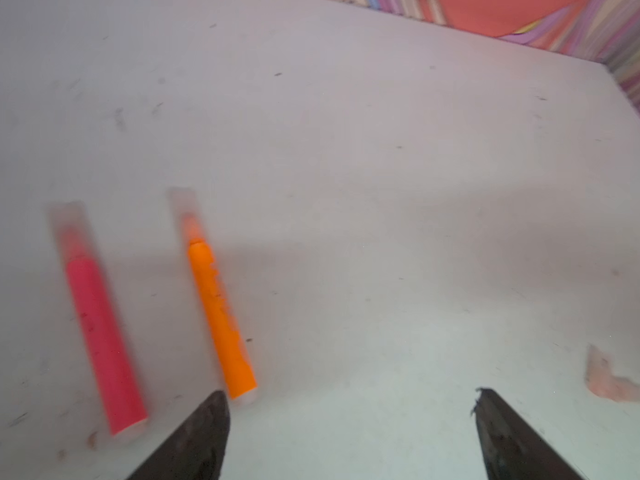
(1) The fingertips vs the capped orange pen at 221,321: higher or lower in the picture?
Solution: lower
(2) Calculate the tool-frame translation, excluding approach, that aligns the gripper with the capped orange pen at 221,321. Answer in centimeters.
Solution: left: 7.9 cm, down: 4.3 cm
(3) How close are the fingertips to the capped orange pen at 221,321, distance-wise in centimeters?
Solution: 12.5 cm
